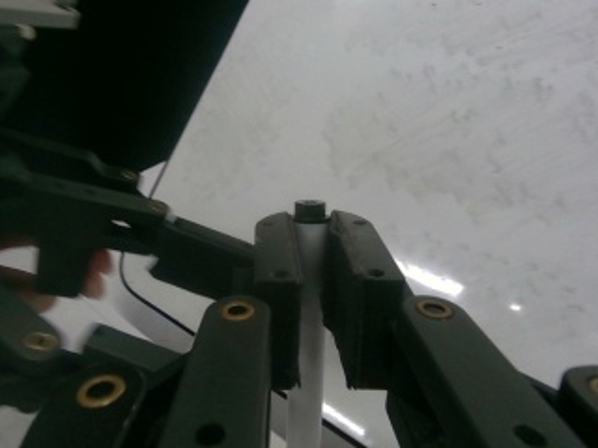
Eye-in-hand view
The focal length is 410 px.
**whats closer to the camera pixel (527, 60) or pixel (202, 75)**
Pixel (527, 60)

**the depth at pixel (200, 45)?**
35.9 centimetres

**More than 5.7 centimetres between the camera and pixel (21, 217)? (yes/no)**
Yes

**dist pixel (527, 60) to pixel (21, 217)?**
25.0 centimetres

